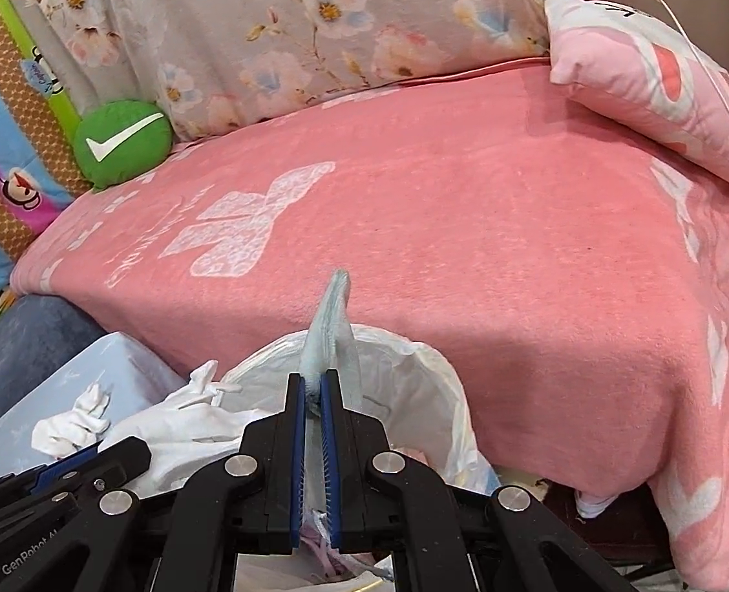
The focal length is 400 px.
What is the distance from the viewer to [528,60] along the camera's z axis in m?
0.678

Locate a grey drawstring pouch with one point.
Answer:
(333, 322)

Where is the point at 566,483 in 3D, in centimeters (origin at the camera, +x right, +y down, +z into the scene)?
(22.6, 20.1, 36.2)

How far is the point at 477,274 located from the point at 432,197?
144 mm

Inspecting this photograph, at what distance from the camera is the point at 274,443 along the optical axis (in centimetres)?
9.0

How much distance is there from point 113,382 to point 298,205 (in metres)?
0.346

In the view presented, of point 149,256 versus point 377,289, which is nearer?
point 377,289

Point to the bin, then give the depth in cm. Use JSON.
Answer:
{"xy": [433, 374], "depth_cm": 30.8}

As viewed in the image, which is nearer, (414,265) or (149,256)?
(414,265)

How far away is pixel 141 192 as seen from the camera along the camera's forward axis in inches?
34.94

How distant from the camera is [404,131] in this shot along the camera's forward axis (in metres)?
0.616

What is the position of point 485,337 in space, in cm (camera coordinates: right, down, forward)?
(9.6, 3.3, 30.6)

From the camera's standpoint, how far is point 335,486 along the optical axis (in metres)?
0.076

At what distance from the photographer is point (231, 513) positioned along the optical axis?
6.5 centimetres

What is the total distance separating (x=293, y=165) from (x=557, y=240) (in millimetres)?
469

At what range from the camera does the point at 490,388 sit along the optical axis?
0.330m

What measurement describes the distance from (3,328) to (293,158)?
903mm

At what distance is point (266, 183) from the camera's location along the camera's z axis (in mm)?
637

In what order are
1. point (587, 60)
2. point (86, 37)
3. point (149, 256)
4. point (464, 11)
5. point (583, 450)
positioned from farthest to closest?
point (86, 37), point (464, 11), point (149, 256), point (587, 60), point (583, 450)
